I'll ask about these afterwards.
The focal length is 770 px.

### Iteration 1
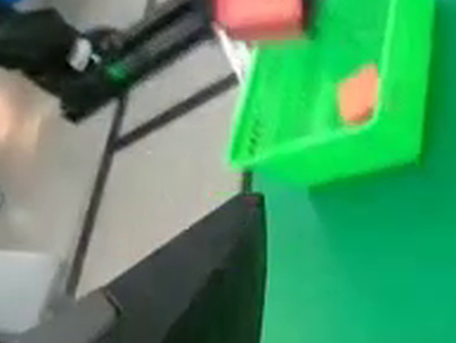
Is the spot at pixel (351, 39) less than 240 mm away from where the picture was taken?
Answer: Nope.
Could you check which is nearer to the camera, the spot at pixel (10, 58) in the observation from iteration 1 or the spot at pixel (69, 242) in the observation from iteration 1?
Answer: The spot at pixel (10, 58) in the observation from iteration 1.
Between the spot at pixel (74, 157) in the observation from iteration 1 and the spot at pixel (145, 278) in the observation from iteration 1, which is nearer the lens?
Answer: The spot at pixel (145, 278) in the observation from iteration 1.

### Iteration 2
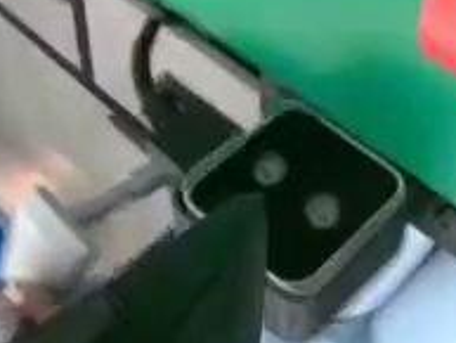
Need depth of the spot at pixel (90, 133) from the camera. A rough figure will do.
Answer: 2293 mm.
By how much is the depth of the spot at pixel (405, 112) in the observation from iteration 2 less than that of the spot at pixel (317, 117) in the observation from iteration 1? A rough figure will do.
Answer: 290 mm.
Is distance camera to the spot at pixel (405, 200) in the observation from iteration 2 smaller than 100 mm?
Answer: Nope.

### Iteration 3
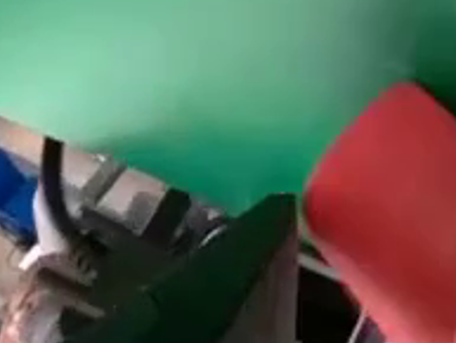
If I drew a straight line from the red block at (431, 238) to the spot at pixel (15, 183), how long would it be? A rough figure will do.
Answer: 2585 mm.
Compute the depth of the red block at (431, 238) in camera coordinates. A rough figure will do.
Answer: 96 mm.
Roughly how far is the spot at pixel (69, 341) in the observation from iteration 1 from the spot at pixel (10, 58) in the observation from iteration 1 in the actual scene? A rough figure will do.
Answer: 678 mm.
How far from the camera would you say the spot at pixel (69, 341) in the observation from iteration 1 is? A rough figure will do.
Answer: 68 mm.

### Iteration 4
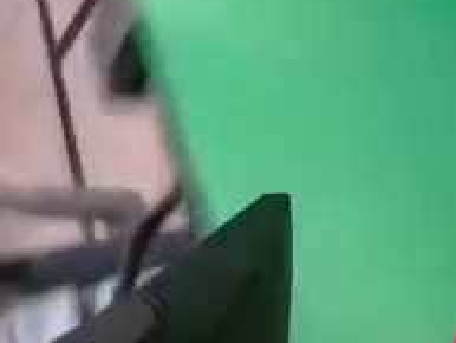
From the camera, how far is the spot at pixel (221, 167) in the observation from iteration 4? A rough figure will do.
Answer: 233 mm.
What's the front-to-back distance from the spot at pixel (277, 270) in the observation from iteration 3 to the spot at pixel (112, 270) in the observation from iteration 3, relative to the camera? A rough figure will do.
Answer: 117 mm.
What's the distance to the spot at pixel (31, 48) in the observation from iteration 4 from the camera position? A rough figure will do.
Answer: 2221 mm.
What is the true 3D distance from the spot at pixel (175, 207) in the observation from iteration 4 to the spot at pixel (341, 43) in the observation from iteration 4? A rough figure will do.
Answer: 73 mm.
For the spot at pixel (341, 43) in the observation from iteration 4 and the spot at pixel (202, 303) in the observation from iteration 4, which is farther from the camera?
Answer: The spot at pixel (341, 43) in the observation from iteration 4.
